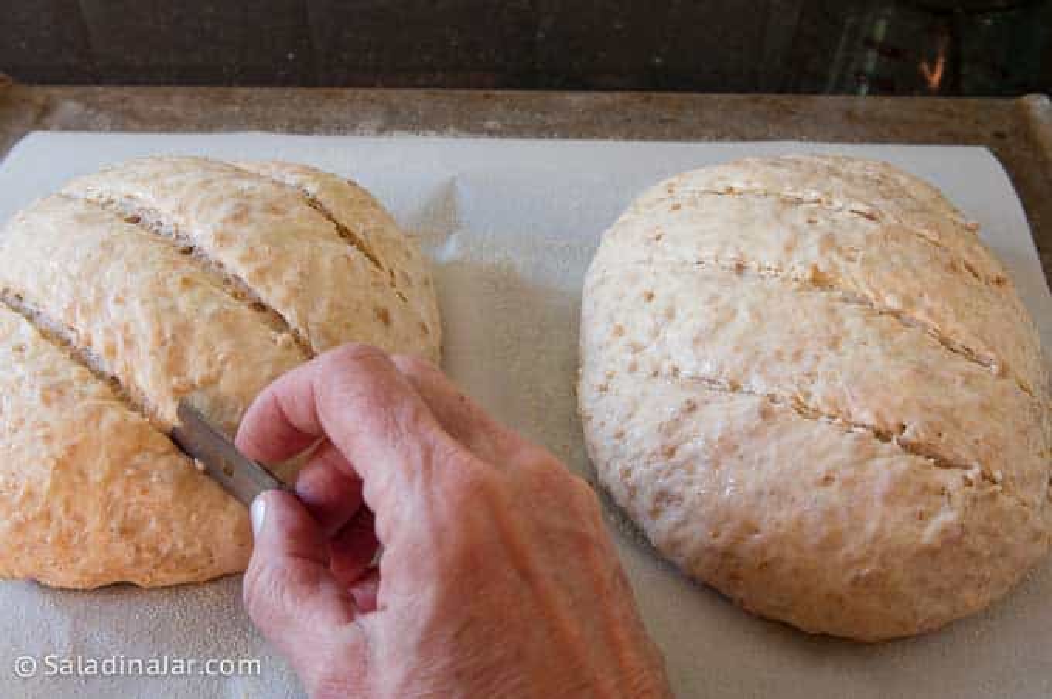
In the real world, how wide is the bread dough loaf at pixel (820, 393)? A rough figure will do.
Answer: approx. 17 cm
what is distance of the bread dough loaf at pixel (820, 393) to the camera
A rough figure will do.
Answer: approx. 54 cm
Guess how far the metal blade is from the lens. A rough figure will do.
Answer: approx. 51 cm
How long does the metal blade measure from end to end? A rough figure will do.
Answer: approx. 4 cm
